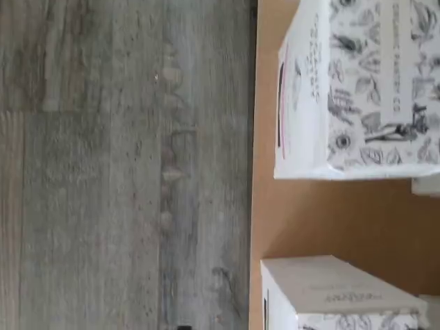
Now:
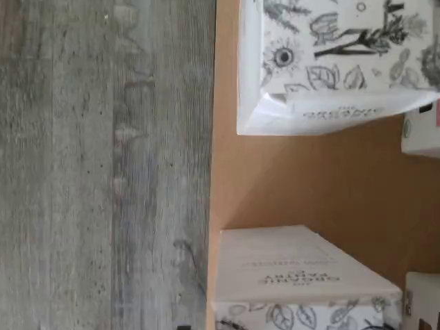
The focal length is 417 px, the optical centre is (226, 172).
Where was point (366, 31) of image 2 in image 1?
[400, 125]
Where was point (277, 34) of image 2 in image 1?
[338, 126]
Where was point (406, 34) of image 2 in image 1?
[428, 127]
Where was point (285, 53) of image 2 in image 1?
[344, 139]
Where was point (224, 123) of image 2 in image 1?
[262, 168]
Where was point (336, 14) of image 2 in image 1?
[379, 113]
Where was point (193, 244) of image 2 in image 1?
[230, 272]
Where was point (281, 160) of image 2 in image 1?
[311, 200]
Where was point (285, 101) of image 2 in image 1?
[343, 170]
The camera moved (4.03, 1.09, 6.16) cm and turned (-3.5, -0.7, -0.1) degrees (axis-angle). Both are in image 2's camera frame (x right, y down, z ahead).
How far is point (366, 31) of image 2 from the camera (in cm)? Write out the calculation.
Match in image 1: (400, 125)
Lens distortion: small
Without the rotation = (400, 125) rotated by (3.5, 0.7, 0.1) degrees = (408, 99)
Disparity in y = 99 − 31 = 68 px
Pixels from centre = 99 − 172 = -73 px
Depth = (focal length × move down − pixels from centre × move ahead) ÷ disparity = (417 × 1.09 − (-73) × 6.16) ÷ 68 = (454.53 − (-449.68)) ÷ 68 = 904.21 ÷ 68 = 13.3 cm
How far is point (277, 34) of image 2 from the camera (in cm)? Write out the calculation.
Match in image 1: (338, 126)
Lens distortion: small
Without the rotation = (338, 126) rotated by (3.5, 0.7, 0.1) degrees = (345, 100)
Disparity in x = 345 − 277 = 68 px
Pixels from centre = 345 − 226 = 119 px
Depth = (focal length × move right − pixels from centre × move ahead) ÷ disparity = (417 × 4.03 − 119 × 6.16) ÷ 68 = (1680.51 − 733.04) ÷ 68 = 947.47 ÷ 68 = 13.9 cm
